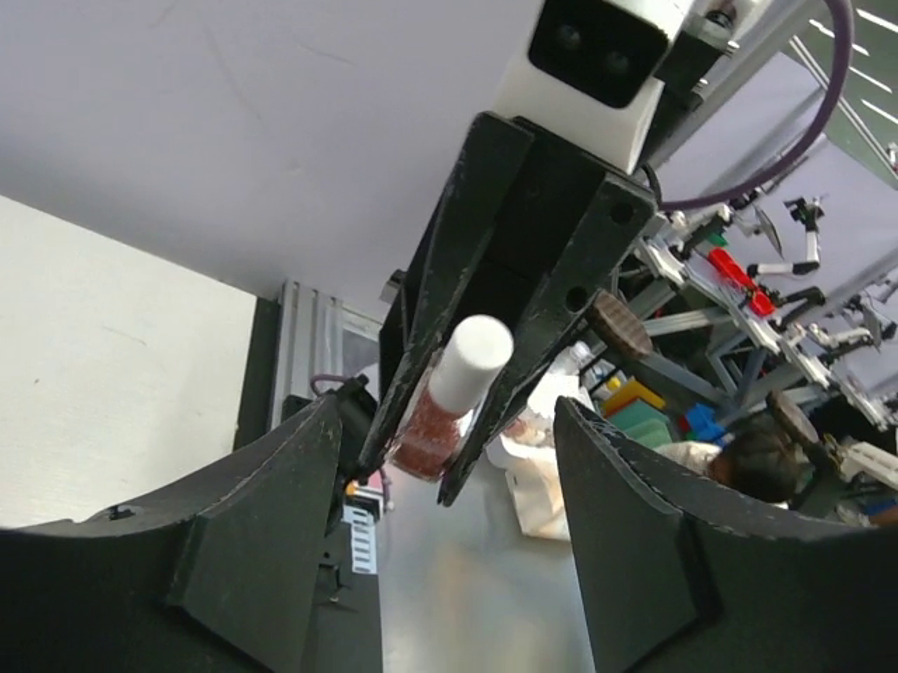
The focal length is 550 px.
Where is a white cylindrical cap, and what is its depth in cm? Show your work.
Pixel: (479, 351)
Opposite edges: (446, 348), (492, 380)
Size in pixels = sqrt((492 - 446)^2 + (380 - 348)^2) = 56 px
Real size ≈ 1.5 cm
Depth = focal length * real size / size in pixels = 550 * 1.5 / 56 = 14.7 cm
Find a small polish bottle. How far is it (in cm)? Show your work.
Pixel: (453, 386)
Opposite edges: (422, 379), (475, 409)
Size in pixels = sqrt((475 - 422)^2 + (409 - 379)^2) = 61 px
Real size ≈ 1.9 cm
Depth = focal length * real size / size in pixels = 550 * 1.9 / 61 = 17.1 cm
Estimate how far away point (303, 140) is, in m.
0.645
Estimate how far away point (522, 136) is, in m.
0.190
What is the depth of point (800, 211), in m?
2.975
